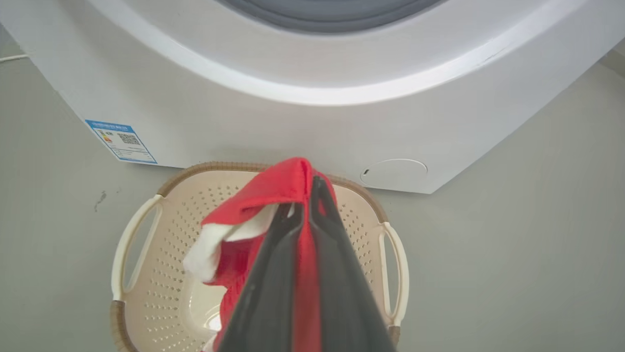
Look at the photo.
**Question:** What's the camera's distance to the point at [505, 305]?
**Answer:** 44.7 cm

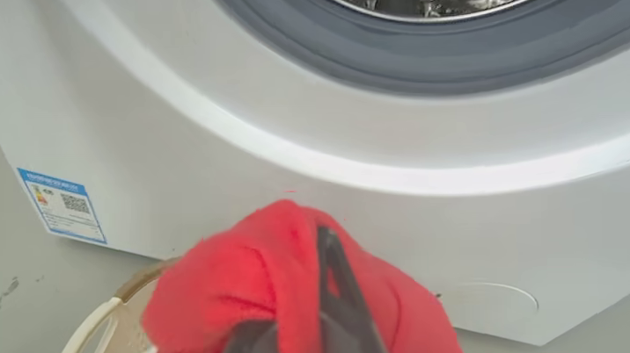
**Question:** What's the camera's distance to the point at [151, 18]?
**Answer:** 30.1 cm

